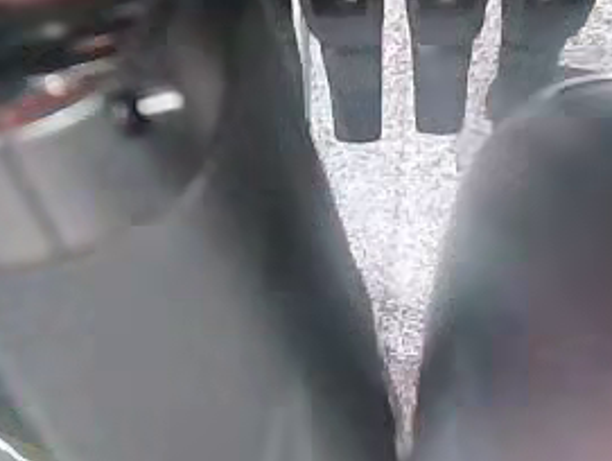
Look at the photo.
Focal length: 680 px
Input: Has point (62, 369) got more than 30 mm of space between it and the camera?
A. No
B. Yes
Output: B
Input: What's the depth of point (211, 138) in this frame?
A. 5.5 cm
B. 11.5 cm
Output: A
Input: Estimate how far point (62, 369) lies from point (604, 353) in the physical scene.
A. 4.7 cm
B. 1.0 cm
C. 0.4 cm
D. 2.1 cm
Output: A
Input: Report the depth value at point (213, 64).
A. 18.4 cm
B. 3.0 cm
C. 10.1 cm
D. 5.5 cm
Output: D
